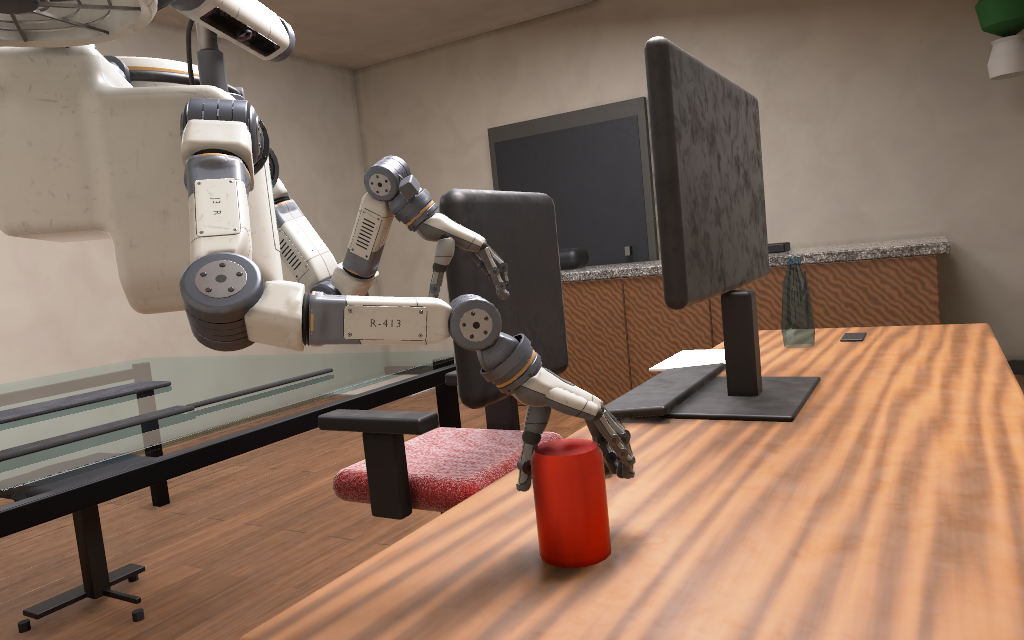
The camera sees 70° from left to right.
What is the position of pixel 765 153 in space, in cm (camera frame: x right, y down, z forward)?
(183.4, -120.5, 525.1)

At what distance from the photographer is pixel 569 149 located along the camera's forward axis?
5.923 m

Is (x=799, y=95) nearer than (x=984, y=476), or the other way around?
(x=984, y=476)

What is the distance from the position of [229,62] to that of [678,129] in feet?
18.267

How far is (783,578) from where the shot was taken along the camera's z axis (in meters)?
0.700

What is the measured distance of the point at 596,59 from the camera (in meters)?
5.795

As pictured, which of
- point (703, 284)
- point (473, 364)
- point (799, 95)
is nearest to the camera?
point (703, 284)

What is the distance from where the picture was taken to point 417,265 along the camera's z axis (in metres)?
6.942

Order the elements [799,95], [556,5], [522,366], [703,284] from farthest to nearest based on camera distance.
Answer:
[556,5]
[799,95]
[703,284]
[522,366]

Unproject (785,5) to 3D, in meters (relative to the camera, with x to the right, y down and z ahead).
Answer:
(1.908, -2.194, 5.062)

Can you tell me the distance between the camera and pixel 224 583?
2624 mm

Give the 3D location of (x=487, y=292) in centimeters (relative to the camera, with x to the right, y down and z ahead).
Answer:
(-5.8, -6.5, 170.8)

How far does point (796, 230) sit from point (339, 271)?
466.3cm

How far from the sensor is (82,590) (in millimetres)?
2513

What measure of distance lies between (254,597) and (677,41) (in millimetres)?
4761

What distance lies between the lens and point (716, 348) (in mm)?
2151

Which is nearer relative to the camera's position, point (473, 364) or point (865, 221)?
point (473, 364)

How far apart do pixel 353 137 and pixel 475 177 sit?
1.393 m

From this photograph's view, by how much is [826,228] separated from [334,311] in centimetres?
501.9

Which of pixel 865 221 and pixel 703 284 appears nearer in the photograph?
pixel 703 284

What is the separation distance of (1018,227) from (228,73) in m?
5.744

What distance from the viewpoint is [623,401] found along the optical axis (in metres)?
1.456

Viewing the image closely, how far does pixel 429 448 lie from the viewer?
2.073 m
